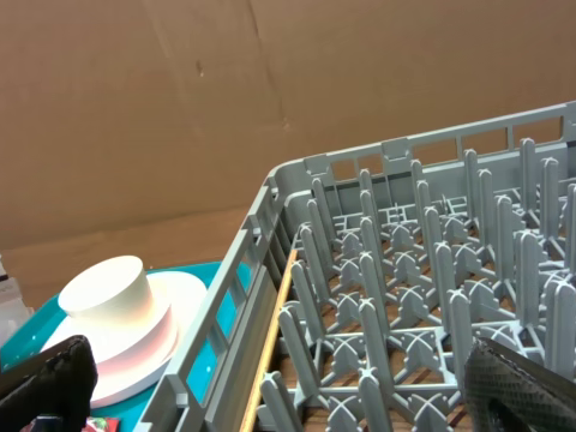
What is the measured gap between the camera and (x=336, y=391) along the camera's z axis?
0.27 m

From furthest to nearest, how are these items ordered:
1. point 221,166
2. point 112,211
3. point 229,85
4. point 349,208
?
point 112,211, point 221,166, point 229,85, point 349,208

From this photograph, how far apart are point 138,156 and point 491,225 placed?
1.777 ft

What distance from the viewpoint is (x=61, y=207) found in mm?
744

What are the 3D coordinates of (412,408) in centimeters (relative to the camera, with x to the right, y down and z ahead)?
(7.9, 12.3, 25.0)

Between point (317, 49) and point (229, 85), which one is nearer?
point (317, 49)

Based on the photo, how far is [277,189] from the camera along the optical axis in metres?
0.47

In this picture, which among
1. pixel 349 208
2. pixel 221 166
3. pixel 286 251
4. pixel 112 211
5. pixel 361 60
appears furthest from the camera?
pixel 112 211

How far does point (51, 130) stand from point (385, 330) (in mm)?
653

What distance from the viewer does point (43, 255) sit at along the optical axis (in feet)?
2.41

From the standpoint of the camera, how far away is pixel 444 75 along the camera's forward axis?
1.698ft

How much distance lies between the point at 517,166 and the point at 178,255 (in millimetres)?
453

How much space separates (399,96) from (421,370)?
0.38 m

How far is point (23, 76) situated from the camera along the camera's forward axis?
0.62 m

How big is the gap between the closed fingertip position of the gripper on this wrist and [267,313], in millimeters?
258

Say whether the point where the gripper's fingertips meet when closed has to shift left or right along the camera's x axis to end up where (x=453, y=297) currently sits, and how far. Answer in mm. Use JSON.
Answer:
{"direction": "right", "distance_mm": 95}

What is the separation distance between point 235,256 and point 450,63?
394mm

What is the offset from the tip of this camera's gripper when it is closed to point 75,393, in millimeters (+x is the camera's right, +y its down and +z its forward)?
(-45, 5, -9)

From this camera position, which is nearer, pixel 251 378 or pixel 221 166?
pixel 251 378

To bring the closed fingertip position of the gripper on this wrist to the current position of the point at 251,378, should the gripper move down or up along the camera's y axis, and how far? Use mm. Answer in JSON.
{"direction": "down", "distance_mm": 88}

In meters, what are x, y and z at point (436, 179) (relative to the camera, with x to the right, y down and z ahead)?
(0.170, -0.042, 0.451)

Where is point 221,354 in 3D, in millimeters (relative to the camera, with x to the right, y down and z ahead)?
(-47, 97, 272)

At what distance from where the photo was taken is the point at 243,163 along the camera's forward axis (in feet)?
2.06

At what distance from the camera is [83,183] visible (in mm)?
707

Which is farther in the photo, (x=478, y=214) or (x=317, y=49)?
(x=317, y=49)

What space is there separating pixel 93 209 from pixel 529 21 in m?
0.75

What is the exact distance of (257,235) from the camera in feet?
1.24
